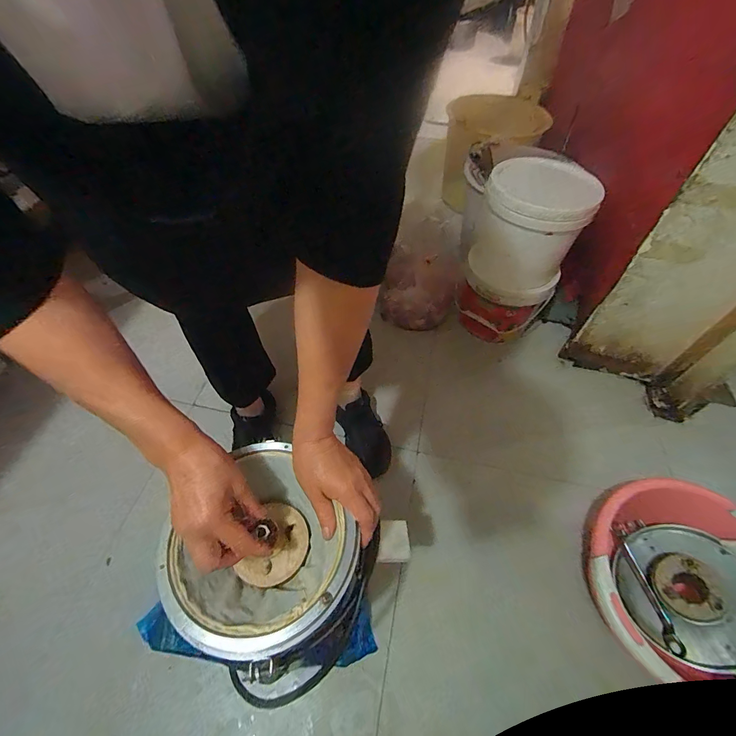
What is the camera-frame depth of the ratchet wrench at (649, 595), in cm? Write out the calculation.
Edges: (619, 538), (682, 657)
True span across the line of sight ~ 25.1 cm
Apparent span = sqrt((682 - 619)**2 + (657 - 538)**2) = 135 px
Focal length ~ 360 px
Distance = focal length * true span / apparent span = 360 * 25.1 / 135 = 66.9 cm
